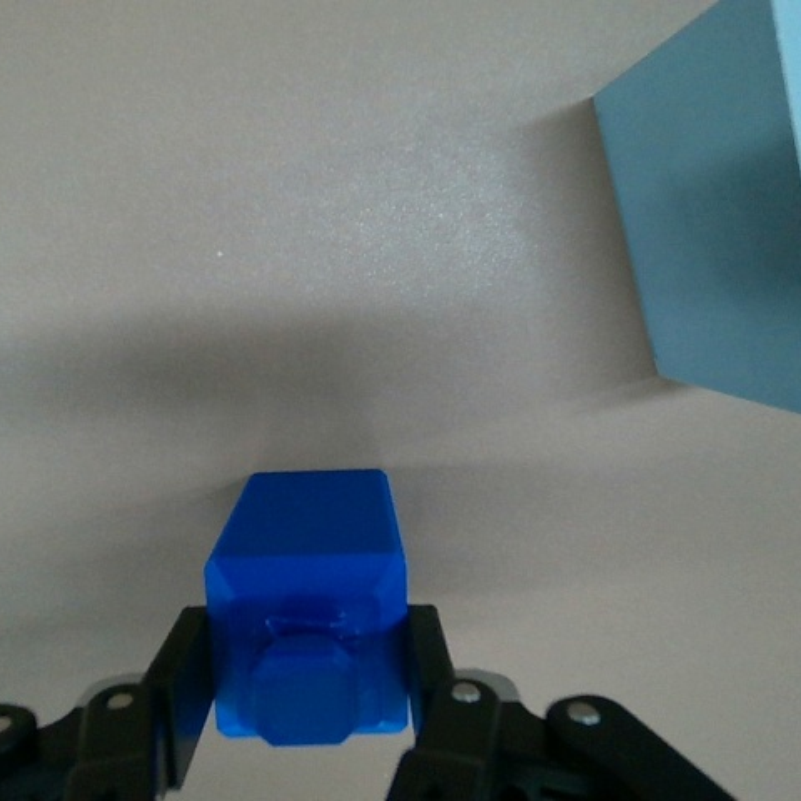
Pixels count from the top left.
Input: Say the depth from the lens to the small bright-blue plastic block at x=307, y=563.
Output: About 5.5 inches.
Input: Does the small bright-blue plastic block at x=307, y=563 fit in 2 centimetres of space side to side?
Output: no
